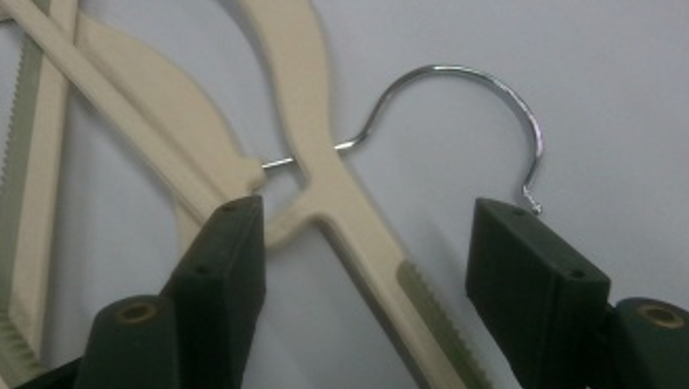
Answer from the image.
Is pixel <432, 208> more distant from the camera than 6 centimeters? Yes
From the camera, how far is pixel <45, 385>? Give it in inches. Approx. 2 inches
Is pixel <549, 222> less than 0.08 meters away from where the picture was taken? No
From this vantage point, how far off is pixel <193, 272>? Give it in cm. Approx. 7 centimeters
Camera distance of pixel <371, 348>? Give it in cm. Approx. 10 centimeters
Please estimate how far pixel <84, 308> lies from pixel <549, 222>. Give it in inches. Approx. 4 inches
